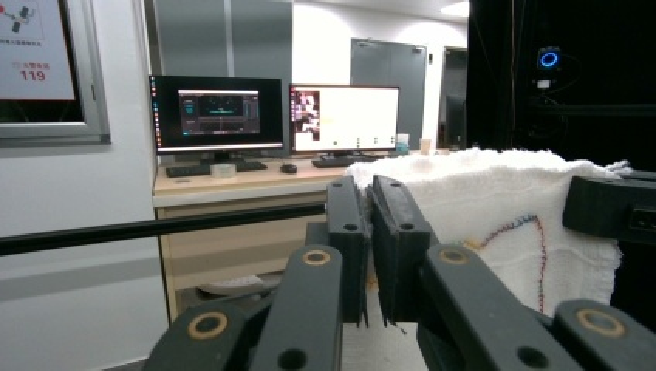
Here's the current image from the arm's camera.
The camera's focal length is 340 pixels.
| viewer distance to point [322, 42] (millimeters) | 4318 |
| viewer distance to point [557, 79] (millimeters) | 1323 |
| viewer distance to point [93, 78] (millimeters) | 1030 |
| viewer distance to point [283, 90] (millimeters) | 1936 |
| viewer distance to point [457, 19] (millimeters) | 5271 |
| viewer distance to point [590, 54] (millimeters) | 1244 |
